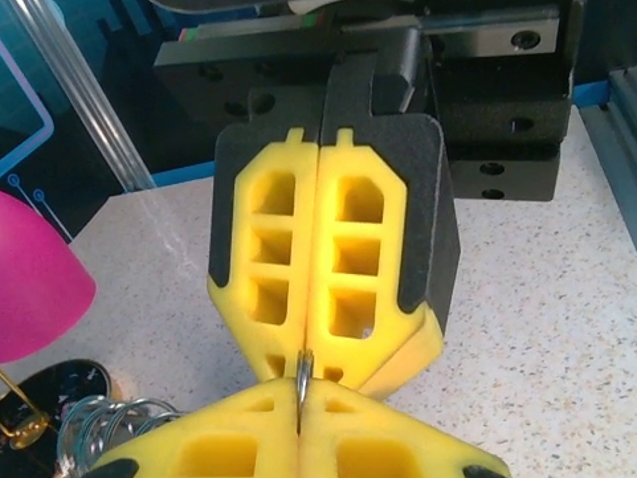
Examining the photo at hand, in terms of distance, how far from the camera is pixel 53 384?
1.556 ft

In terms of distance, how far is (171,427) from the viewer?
2.84 inches

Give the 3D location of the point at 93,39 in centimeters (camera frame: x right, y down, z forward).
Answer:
(-34.1, -30.3, 75.0)

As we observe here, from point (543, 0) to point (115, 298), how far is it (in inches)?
22.76

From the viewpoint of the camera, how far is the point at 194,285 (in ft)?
1.858

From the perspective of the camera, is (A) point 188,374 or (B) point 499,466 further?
(A) point 188,374

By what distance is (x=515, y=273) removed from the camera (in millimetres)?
430

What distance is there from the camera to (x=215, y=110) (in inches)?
5.57

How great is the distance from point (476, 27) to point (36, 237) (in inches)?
11.39

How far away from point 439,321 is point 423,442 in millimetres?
44

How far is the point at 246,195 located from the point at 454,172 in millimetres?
65

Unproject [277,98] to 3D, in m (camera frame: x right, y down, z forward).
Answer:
(-0.010, -0.034, 0.122)

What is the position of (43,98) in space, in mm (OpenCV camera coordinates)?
(-412, -210, 740)

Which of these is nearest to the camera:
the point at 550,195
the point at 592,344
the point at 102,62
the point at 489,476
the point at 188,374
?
the point at 489,476

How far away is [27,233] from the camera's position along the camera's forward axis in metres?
0.303

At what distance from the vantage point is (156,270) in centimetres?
61.7

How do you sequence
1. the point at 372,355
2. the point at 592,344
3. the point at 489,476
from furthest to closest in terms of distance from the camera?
the point at 592,344
the point at 372,355
the point at 489,476

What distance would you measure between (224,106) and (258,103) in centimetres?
1.8

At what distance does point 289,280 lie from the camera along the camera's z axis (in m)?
0.111

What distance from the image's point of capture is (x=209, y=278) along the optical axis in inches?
4.65

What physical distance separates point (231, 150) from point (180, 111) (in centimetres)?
73.5

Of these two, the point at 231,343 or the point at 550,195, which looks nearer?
the point at 550,195

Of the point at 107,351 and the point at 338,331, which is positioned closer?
the point at 338,331
